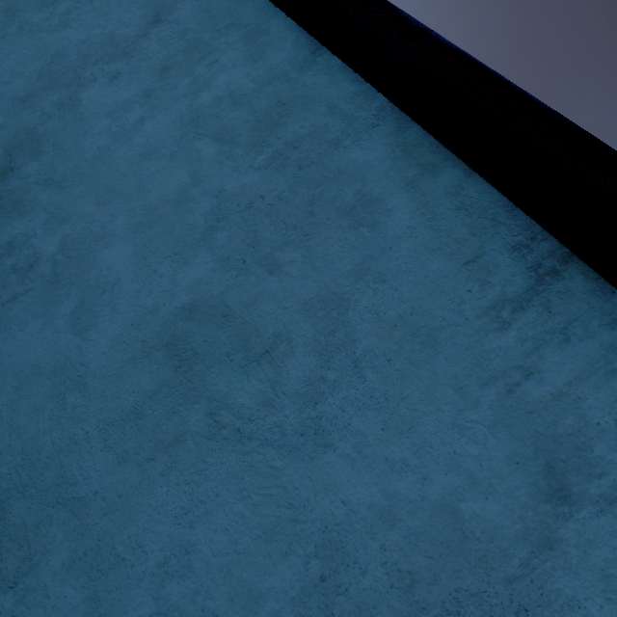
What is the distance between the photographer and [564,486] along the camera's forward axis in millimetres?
722

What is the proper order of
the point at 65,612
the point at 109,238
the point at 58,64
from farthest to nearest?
the point at 58,64 → the point at 109,238 → the point at 65,612

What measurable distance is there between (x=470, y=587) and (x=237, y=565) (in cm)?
54

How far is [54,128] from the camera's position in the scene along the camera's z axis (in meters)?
1.42

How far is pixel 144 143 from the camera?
1302 mm

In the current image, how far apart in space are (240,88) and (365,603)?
1.79 meters

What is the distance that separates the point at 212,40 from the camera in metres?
1.47

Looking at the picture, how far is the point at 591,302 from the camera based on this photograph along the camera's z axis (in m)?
0.85

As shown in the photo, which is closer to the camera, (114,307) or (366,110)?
(114,307)

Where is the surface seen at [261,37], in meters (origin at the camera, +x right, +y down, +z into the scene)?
(-0.22, -1.25, 1.42)

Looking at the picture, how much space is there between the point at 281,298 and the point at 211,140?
770mm

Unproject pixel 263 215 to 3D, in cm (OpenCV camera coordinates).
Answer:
(-16, -33, 109)

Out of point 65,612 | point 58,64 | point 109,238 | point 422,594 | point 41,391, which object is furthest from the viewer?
point 58,64

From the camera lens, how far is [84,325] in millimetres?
1050

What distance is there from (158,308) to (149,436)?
40 centimetres

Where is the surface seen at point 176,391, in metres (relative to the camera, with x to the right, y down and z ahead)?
(-0.40, 0.25, 0.93)

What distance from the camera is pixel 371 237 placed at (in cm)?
100

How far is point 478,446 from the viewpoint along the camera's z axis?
0.77 m

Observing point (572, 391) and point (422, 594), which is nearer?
point (422, 594)

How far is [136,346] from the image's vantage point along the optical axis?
996mm

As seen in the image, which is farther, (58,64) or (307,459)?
(58,64)

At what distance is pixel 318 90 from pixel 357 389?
1.19 meters

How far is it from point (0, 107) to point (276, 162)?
59.8 inches
